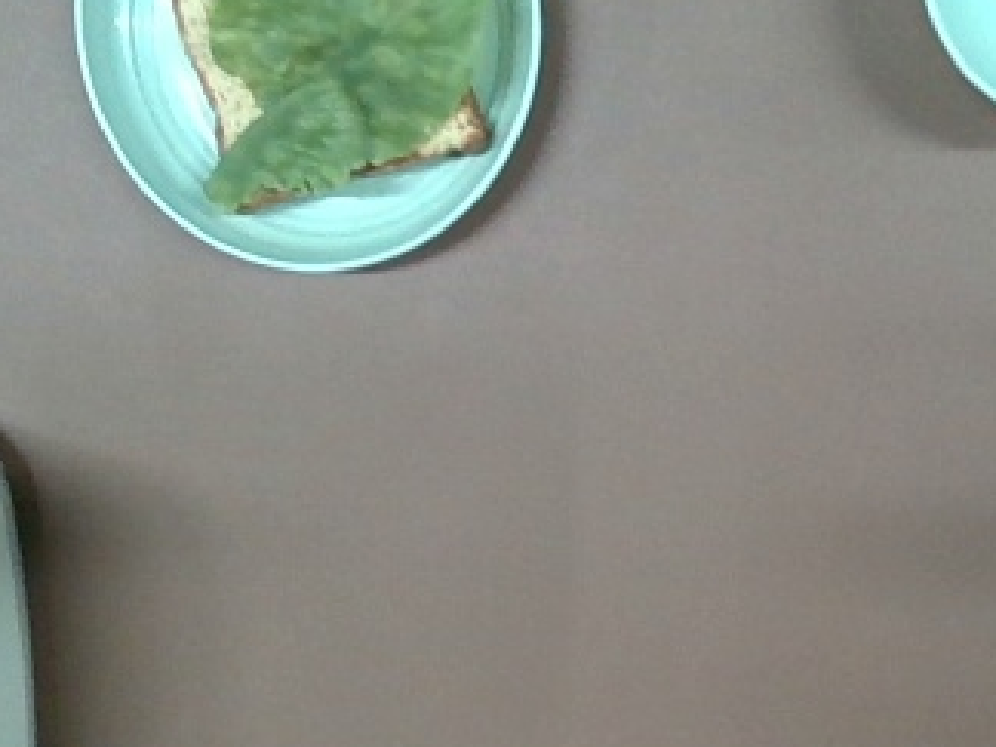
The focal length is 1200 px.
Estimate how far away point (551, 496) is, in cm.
54.7
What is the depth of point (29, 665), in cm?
57.7
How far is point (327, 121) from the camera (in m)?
0.477
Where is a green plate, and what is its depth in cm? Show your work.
Location: (146, 96)
Edges: (75, 18), (539, 18)
Apparent size = 539 − 75 = 464 px
True size ≈ 19.7 cm
Depth = focal length × true size ÷ apparent size = 1200 × 19.7 ÷ 464 = 50.9 cm
